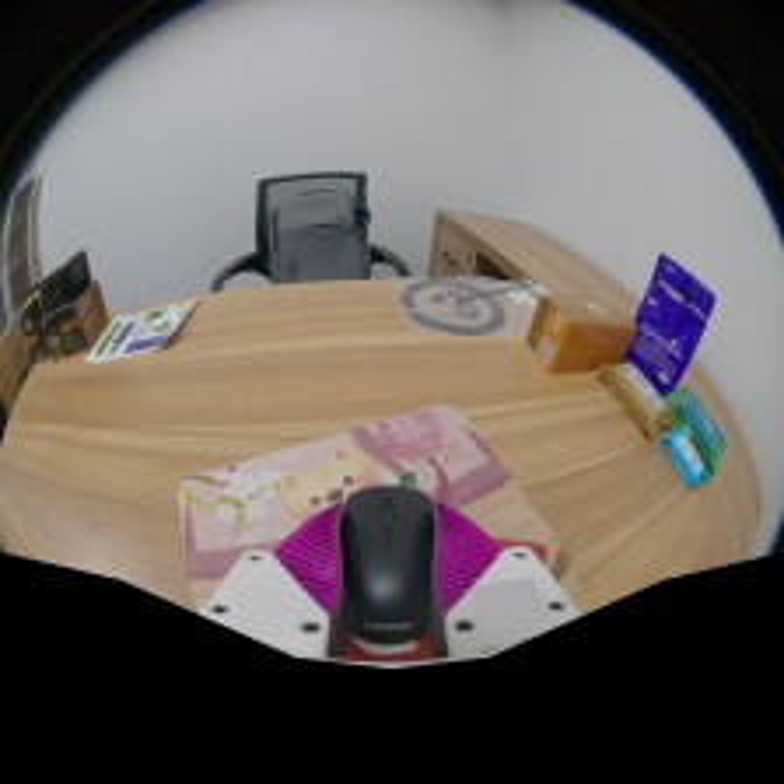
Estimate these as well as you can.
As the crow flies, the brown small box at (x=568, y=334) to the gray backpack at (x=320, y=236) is 85.4 centimeters.
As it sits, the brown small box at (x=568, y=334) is 7.8 centimeters tall.
